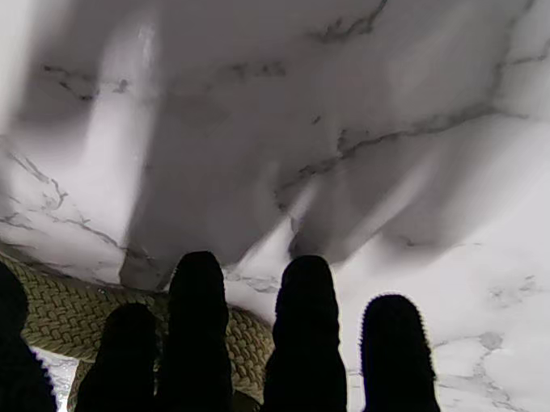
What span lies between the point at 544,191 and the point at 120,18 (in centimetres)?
11.7

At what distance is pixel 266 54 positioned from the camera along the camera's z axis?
10.4 cm

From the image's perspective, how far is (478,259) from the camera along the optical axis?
0.15 metres

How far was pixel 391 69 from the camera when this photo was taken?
0.11 meters

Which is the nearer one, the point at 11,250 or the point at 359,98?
the point at 359,98

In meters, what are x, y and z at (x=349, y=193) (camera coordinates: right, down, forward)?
(0.021, -0.003, 0.134)

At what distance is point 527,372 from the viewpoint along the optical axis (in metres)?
0.21

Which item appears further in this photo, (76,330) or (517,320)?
(517,320)

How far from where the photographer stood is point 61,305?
158 mm

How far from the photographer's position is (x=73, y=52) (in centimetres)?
10.3

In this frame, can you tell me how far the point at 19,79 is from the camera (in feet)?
0.35

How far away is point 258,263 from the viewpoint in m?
0.16

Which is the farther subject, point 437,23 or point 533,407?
point 533,407

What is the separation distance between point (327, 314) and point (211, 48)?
7.6cm

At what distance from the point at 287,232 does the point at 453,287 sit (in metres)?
0.06

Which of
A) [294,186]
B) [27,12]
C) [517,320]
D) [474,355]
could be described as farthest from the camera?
[474,355]

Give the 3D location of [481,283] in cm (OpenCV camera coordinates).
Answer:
(6.9, 2.7, 16.2)

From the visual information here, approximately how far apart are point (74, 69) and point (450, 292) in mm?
143

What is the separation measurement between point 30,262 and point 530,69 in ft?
0.55

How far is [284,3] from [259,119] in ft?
0.09

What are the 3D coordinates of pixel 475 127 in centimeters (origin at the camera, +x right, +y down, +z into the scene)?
(4.7, -1.8, 11.7)

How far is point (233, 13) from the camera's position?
0.10 m

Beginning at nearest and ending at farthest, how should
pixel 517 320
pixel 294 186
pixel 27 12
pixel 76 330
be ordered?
pixel 27 12
pixel 294 186
pixel 76 330
pixel 517 320
